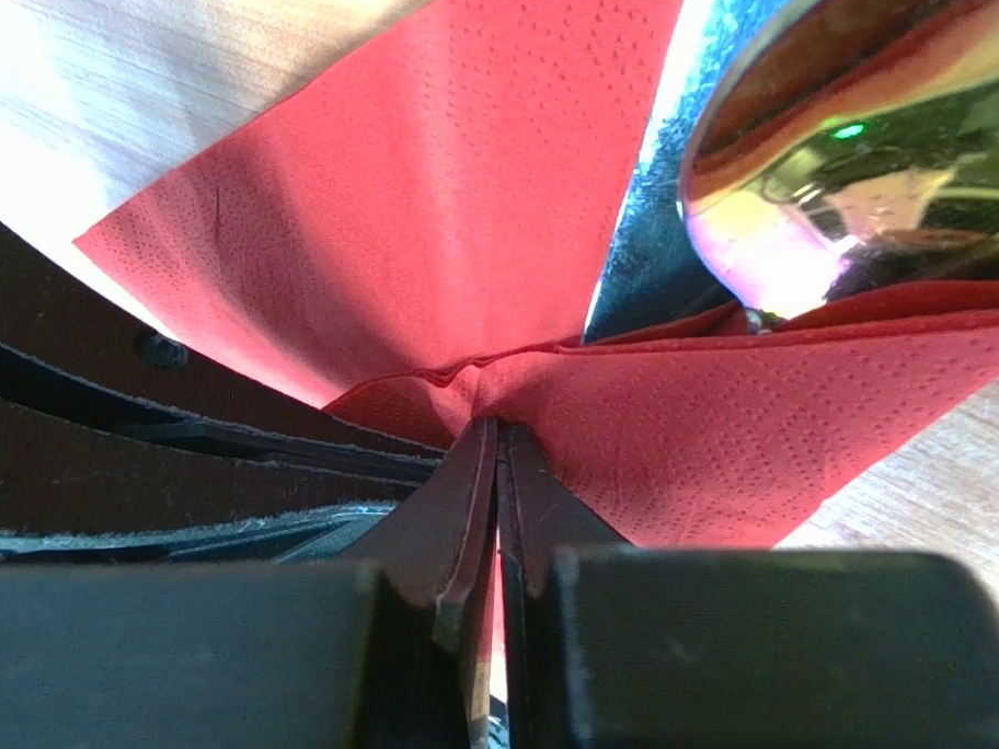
What's the fingertip-to-target distance if the target is the red paper at 365,249 (centimetres)?
Roughly 4.7 centimeters
Should you shift left or right to be lined up with the shiny utensil at 954,128?
Right
